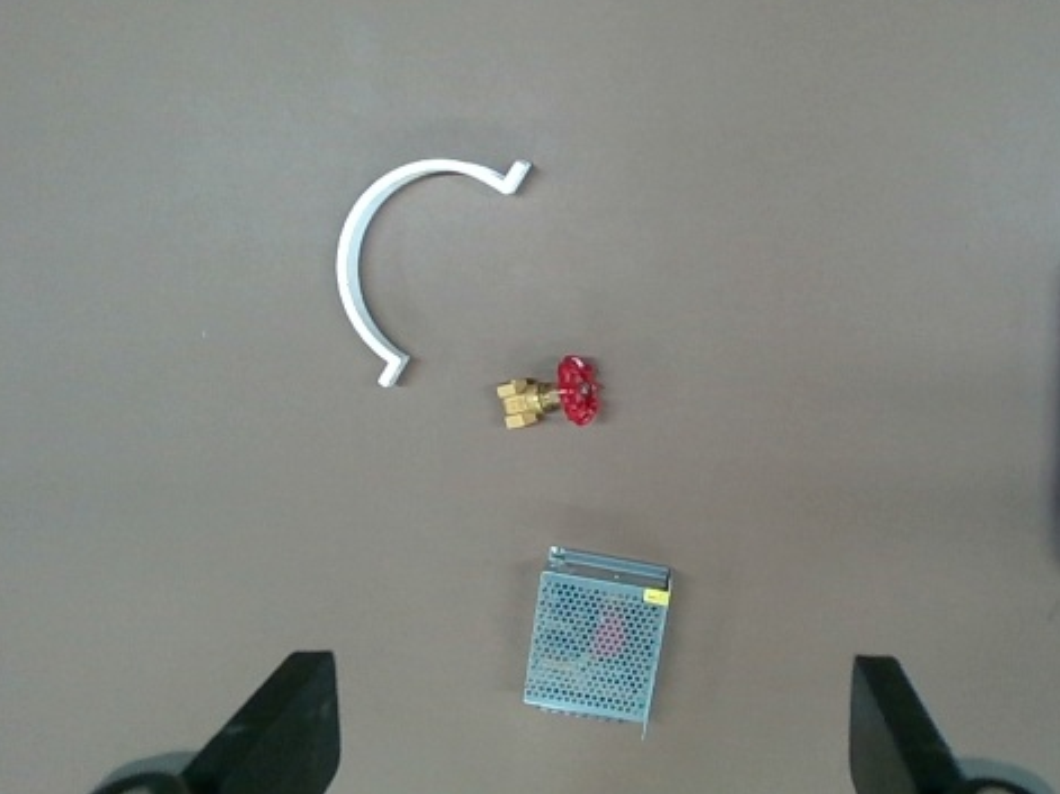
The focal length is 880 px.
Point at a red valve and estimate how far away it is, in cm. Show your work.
Position in the image: (579, 388)
Edge pixels: (575, 424), (582, 359)
Span in the image = √((582 - 575)² + (424 - 359)²) = 65 px
Physical span ≈ 4.8 cm
Distance from the camera = focal length × physical span / span in the image = 880 × 4.8 / 65 = 65.0 cm
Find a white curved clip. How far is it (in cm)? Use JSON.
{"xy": [349, 250], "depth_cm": 65.2}
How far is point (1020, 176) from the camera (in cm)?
64.6
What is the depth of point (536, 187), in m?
0.660
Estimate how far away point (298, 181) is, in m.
0.666
